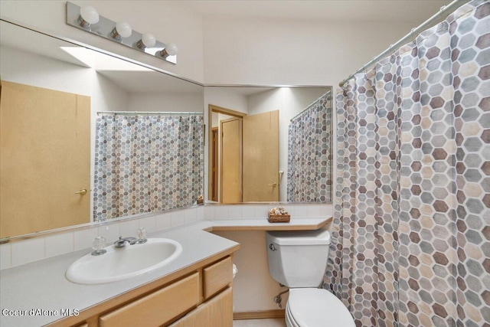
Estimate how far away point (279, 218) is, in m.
1.479
